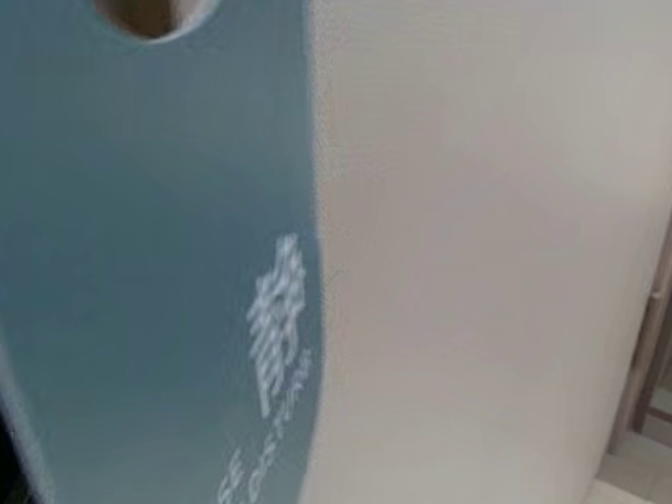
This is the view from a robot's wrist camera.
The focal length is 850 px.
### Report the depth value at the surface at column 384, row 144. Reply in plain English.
In this image, the depth of the surface at column 384, row 144 is roughly 30.6 cm.

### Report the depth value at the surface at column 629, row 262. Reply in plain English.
In this image, the depth of the surface at column 629, row 262 is roughly 85.4 cm.

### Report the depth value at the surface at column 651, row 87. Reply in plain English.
In this image, the depth of the surface at column 651, row 87 is roughly 67.0 cm.

